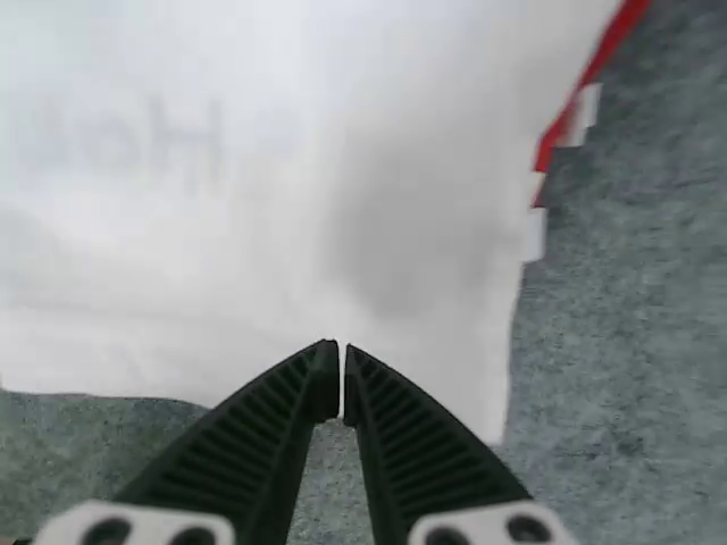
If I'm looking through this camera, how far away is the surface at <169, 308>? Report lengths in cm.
~21.8 cm.
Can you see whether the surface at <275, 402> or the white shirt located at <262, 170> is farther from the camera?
The white shirt located at <262, 170>.
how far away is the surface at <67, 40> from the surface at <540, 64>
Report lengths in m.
~0.166 m.
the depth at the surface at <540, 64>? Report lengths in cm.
~18.1 cm.
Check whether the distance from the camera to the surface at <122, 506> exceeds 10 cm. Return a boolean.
False
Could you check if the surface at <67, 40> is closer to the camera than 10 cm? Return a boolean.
False
